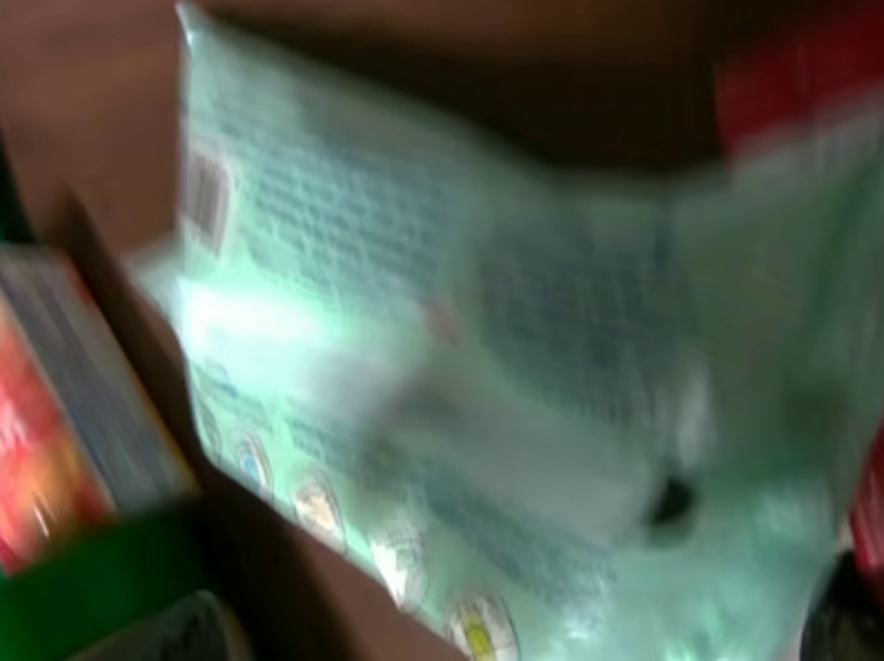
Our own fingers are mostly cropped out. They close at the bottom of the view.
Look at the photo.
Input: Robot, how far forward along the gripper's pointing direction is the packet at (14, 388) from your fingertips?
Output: 7.8cm
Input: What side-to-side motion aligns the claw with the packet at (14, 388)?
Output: left by 11.4cm
